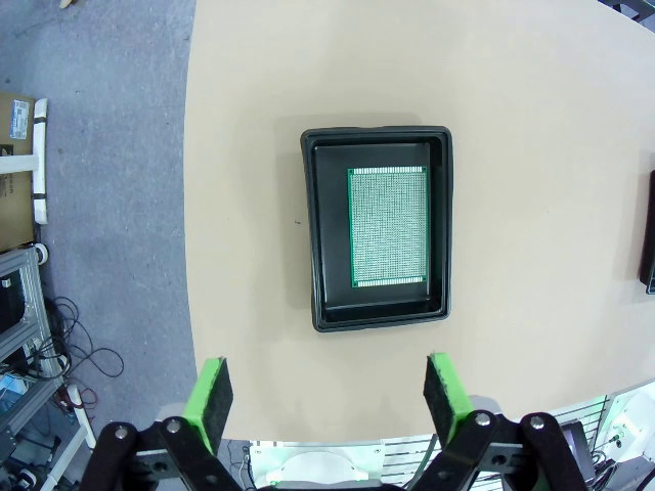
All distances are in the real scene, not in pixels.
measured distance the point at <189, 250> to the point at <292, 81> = 193 millimeters.
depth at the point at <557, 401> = 446 millimeters.
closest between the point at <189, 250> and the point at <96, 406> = The point at <189, 250>.
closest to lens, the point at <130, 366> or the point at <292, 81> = The point at <292, 81>.
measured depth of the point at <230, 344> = 379 millimeters.
